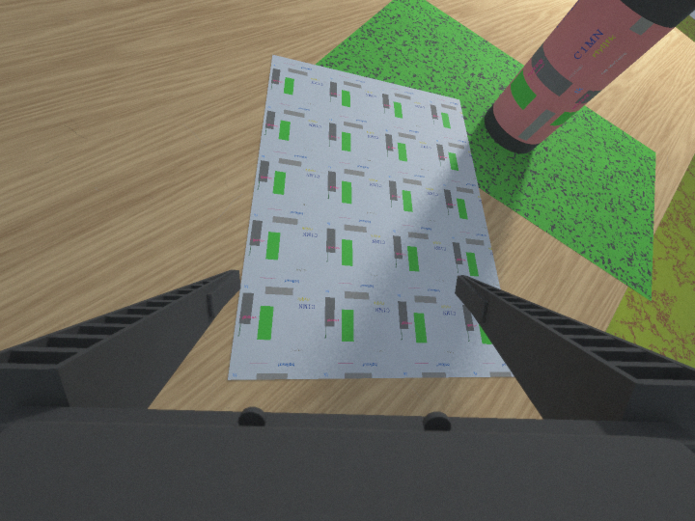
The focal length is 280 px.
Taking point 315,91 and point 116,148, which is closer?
point 116,148

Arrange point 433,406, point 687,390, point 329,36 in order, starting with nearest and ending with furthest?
point 687,390
point 433,406
point 329,36

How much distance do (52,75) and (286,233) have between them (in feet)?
0.70

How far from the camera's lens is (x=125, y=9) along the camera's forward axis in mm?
258

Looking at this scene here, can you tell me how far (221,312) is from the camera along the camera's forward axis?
184mm

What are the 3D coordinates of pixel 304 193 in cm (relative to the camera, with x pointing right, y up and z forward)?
(-3.5, 5.5, 23.2)

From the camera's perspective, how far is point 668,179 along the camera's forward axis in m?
0.38

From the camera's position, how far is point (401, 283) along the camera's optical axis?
0.22m

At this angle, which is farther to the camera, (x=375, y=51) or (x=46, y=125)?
(x=375, y=51)

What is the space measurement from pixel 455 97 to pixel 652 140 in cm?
32.0

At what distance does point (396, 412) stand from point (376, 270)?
9.9 cm

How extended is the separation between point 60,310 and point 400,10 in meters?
0.47

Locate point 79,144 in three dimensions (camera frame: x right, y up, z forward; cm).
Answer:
(-19.0, 8.2, 20.2)

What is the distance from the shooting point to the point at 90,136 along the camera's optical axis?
0.675 feet

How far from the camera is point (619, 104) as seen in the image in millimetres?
422

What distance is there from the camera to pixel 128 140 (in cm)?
21.2

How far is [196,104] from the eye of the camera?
238 mm

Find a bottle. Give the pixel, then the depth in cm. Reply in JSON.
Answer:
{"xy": [578, 66], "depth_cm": 23.6}
